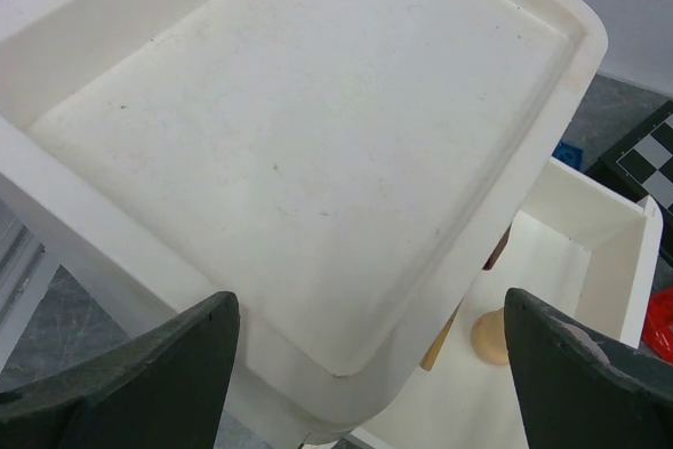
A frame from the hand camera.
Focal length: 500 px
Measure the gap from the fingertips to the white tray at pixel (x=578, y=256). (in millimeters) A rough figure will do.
I'd put it at 313 millimetres.
